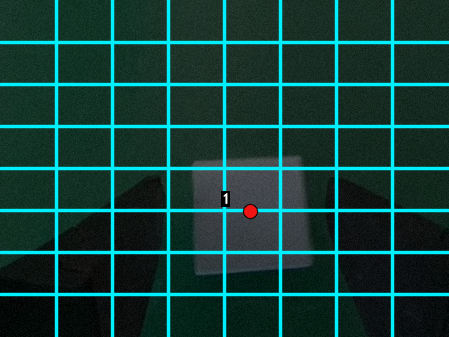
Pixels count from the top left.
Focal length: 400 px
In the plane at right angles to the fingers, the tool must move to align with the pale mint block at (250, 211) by 0.1 cm right and 0.3 cm down.
